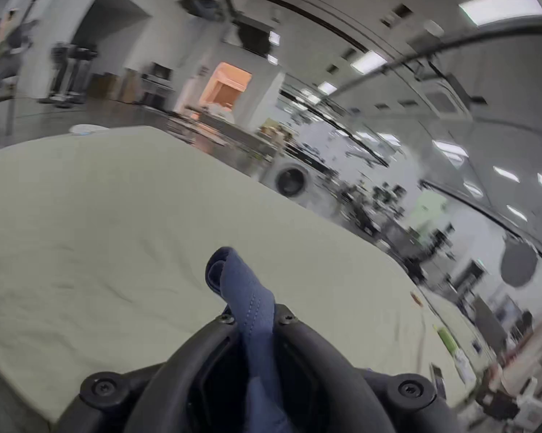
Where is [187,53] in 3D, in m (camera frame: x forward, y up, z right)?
(4.779, 5.182, -2.549)

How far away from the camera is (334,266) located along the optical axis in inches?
27.94

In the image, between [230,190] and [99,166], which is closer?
[99,166]

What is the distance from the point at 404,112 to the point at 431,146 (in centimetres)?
245.9

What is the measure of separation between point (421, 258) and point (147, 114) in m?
7.35

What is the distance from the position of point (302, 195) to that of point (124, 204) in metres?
2.18

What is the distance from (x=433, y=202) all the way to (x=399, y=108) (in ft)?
18.45

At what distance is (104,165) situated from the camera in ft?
1.42

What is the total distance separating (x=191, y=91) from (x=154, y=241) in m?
7.26

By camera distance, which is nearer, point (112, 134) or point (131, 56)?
point (112, 134)

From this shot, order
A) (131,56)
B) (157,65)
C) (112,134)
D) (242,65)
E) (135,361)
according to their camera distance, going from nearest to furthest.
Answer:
(135,361) → (112,134) → (131,56) → (157,65) → (242,65)

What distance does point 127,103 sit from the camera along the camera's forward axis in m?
3.95

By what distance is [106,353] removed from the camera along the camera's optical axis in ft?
0.49

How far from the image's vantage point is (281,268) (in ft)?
1.72

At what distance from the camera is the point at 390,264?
1.21 meters

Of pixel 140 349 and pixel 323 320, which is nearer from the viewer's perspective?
pixel 140 349

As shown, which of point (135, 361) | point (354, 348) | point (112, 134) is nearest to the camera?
point (135, 361)

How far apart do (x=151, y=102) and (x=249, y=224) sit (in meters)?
6.06

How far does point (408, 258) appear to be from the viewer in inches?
157.25

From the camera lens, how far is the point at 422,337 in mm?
566

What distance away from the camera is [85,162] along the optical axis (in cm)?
38.5

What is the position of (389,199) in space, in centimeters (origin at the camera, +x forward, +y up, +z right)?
(491.1, 45.3, 316.1)

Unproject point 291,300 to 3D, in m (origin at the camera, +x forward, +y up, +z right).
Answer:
(0.429, -0.187, 0.046)
